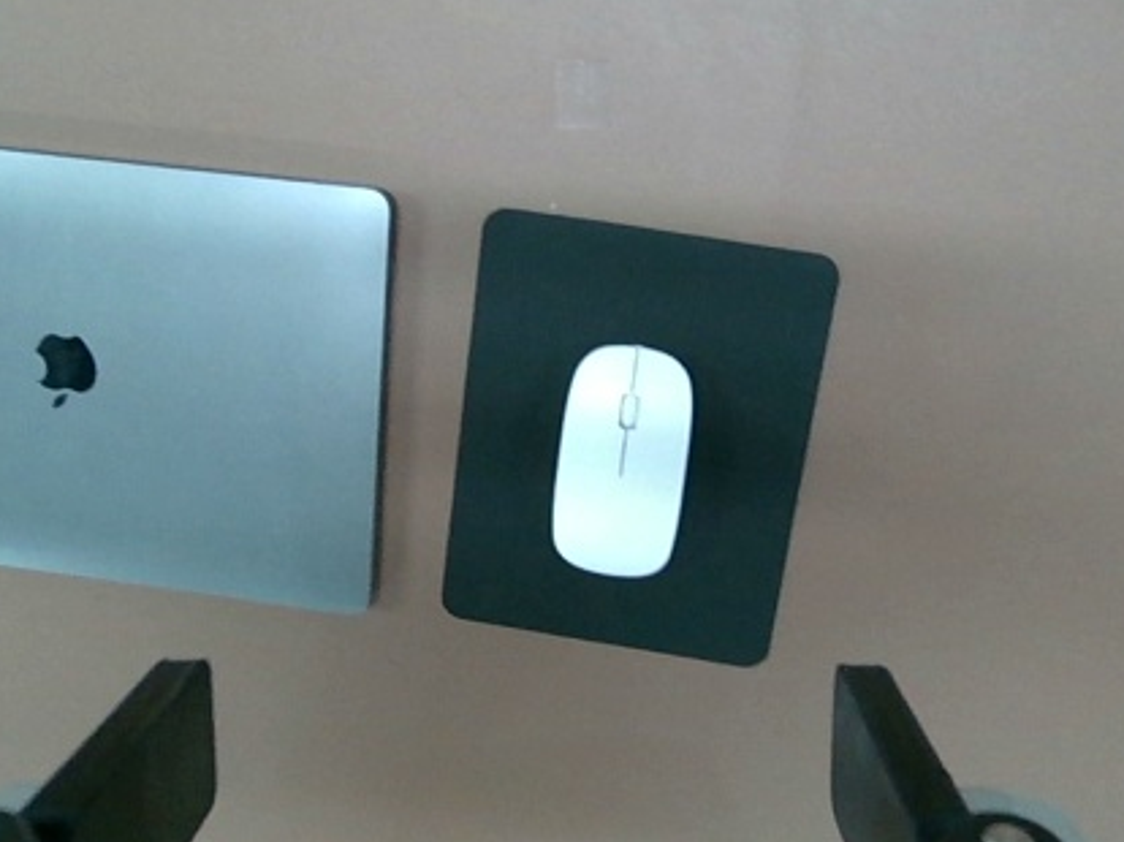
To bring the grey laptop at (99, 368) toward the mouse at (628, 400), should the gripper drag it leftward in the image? No.
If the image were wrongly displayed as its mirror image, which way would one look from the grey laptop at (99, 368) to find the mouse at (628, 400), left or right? Left.
